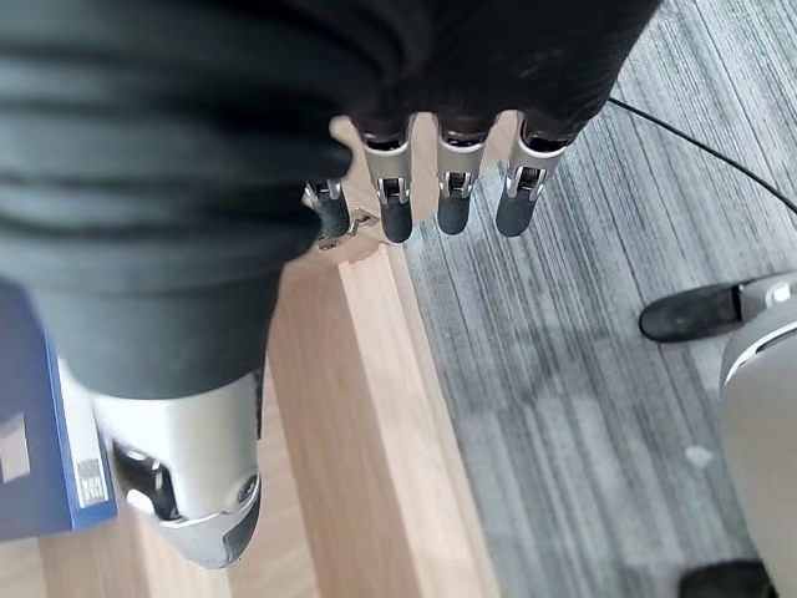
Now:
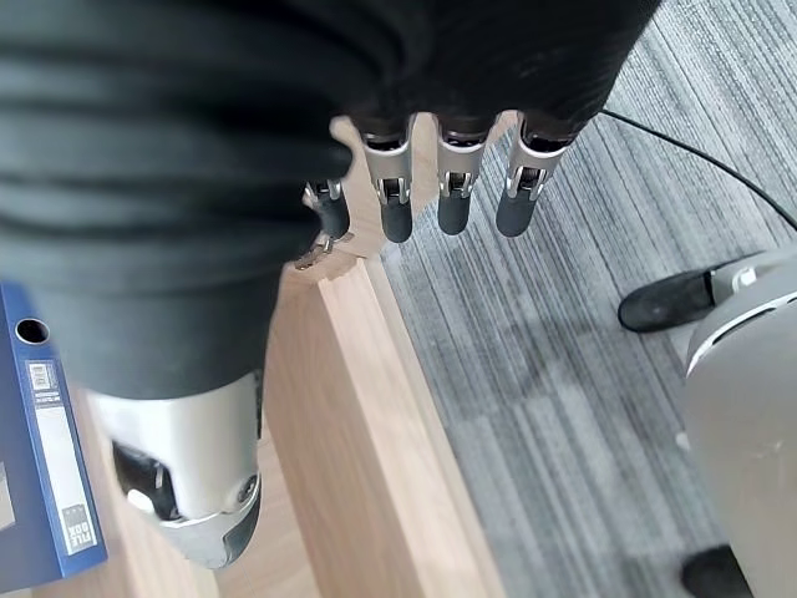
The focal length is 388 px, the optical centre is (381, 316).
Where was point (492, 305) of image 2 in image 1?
[510, 303]
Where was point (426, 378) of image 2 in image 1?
[437, 369]
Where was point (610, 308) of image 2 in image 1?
[631, 315]
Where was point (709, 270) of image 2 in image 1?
[737, 285]
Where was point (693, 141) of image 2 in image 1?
[734, 153]
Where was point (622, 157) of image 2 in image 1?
[659, 164]
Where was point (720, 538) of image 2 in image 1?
[721, 555]
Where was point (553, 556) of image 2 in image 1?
[549, 557]
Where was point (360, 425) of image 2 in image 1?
[368, 410]
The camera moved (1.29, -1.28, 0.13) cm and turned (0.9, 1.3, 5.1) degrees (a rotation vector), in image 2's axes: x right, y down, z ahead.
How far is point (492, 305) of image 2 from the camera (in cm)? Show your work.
Same point in image 1: (510, 303)
Lens distortion: small
With the camera's turn undone = (510, 303) rotated by (-0.9, -1.3, -5.1) degrees = (499, 298)
Disparity in x = 499 − 492 = 7 px, too small to triangulate
Depth ≈ 65.4 cm
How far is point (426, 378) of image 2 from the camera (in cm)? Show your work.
Same point in image 1: (437, 369)
Lens distortion: small
With the camera's turn undone = (437, 369) rotated by (-0.9, -1.3, -5.1) degrees = (433, 370)
Disparity in y = 370 − 378 = -8 px, too small to triangulate
Depth ≈ 70.7 cm
